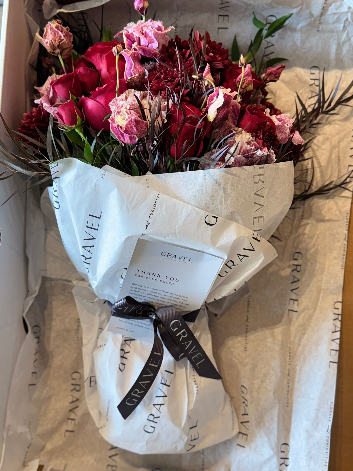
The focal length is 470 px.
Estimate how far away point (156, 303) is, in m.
0.560
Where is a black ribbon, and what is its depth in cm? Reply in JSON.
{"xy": [171, 342], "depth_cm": 57.0}
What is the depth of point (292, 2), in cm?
57.9
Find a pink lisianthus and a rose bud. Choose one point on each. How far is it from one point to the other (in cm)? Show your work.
Pink lisianthus: at (241, 152), depth ≈ 46.5 cm
Rose bud: at (100, 105), depth ≈ 47.0 cm
Gap in the image plane ≈ 15.0 cm
Depth gap = 47.0 - 46.5 = 0.5 cm
Total distance = √(gap in the image plane² + depth gap²) = √(15.0² + 0.5²) = 15.0 cm
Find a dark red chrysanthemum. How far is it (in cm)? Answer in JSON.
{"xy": [184, 55], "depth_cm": 49.4}
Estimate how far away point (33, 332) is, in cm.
65.0
